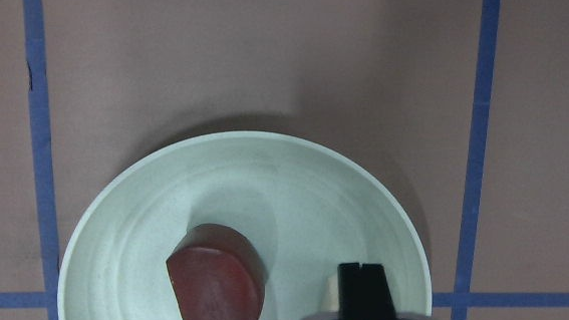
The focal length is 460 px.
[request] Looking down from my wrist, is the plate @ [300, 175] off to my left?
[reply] yes
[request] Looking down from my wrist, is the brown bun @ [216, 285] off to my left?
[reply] yes
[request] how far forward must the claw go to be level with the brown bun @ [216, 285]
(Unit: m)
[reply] I'd say 0.068m.
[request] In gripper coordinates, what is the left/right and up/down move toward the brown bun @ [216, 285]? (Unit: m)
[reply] Shift 0.066m to the left and 0.029m down.
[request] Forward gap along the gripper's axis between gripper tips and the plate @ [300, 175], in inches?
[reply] Around 4.0in to go.
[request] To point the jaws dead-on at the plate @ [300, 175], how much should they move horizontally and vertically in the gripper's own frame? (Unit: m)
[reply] Go 0.026m to the left and 0.020m up.
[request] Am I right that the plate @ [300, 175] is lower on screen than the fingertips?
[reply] No.
